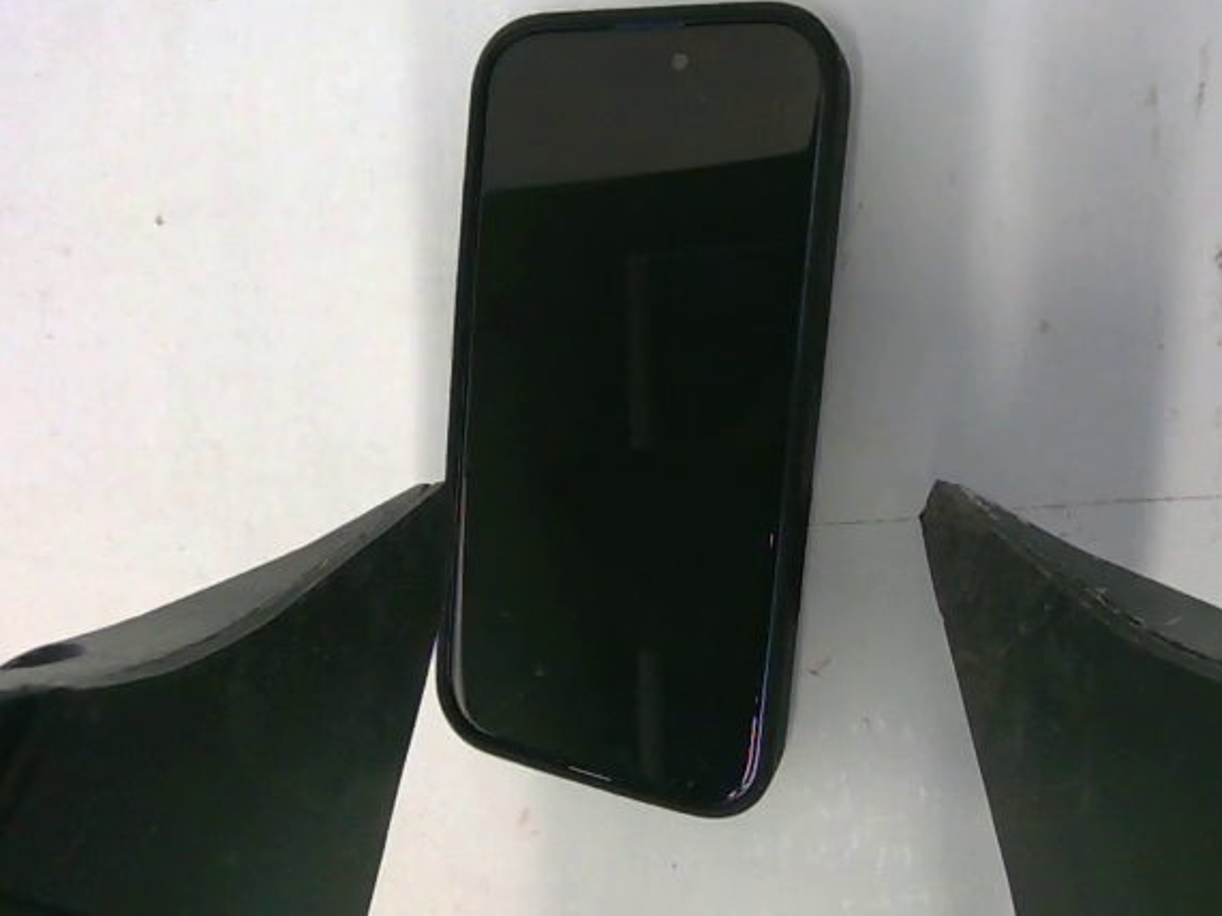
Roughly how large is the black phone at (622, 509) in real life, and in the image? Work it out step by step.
Physical size ≈ 15.3 cm
Opposite edges: (598, 783), (668, 10)
Apparent size = √((668 - 598)² + (783 - 10)²) = 776 px
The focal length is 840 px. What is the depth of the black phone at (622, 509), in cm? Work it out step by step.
Depth = focal length × physical size / apparent size = 840 × 15.3 / 776 = 16.6 cm
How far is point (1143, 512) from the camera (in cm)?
13.8
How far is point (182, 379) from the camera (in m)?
0.21
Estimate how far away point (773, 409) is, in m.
0.15
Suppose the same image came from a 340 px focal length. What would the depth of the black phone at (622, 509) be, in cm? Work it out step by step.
Depth = focal length × physical size / apparent size = 340 × 15.3 / 776 = 6.7 cm
